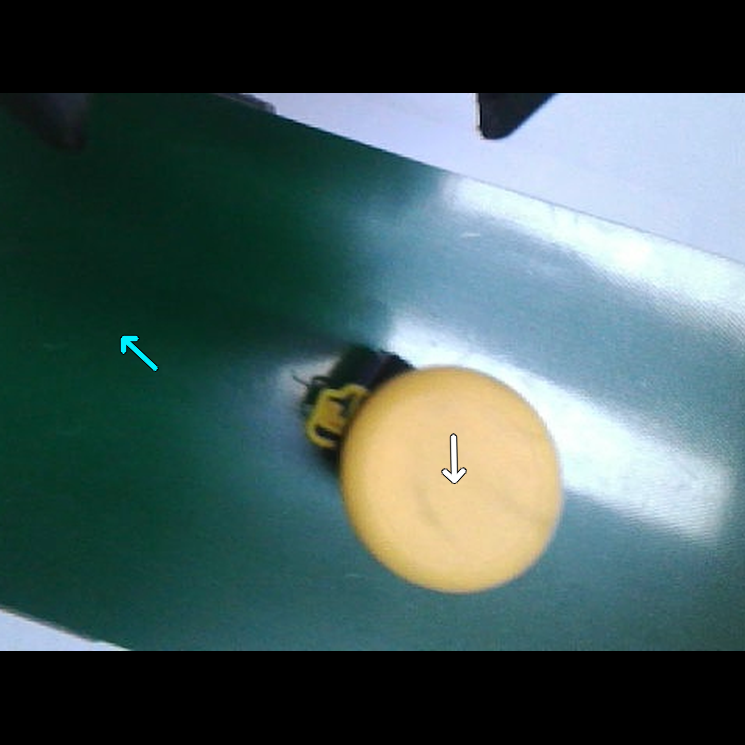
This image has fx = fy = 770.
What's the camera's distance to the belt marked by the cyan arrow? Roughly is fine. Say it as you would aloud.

Eight inches.

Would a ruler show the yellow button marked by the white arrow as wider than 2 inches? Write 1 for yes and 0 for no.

0

